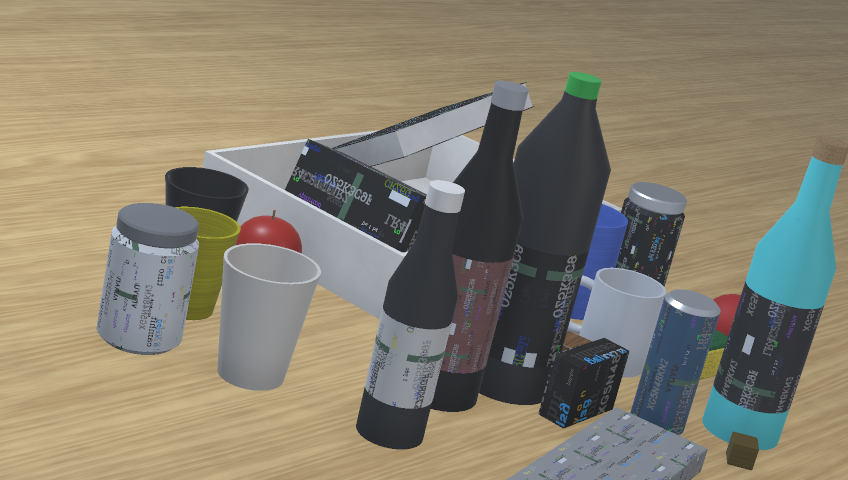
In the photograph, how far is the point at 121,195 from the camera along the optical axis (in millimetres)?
1759

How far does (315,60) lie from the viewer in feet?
8.17

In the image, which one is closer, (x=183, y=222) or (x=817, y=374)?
(x=183, y=222)

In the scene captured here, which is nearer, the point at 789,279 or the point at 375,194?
the point at 789,279

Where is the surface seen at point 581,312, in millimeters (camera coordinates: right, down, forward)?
(171, 79, 1707)

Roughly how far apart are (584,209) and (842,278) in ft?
2.45

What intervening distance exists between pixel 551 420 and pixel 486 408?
62 millimetres

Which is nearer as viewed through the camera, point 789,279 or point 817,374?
point 789,279

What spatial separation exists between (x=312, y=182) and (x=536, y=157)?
0.38m

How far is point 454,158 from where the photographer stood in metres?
2.01

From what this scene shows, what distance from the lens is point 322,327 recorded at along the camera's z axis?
1.54 meters

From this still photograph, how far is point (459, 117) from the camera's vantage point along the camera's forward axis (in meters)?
1.77

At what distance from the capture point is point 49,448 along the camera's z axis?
4.011 ft

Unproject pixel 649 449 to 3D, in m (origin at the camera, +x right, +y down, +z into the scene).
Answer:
(0.200, 0.186, 1.393)

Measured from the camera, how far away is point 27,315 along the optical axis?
4.689 ft

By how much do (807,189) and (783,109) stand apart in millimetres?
1497

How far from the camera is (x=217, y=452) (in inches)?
50.12

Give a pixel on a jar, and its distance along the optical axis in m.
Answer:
(148,278), 1.372 m

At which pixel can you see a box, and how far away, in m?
[583, 382], 1.444 m
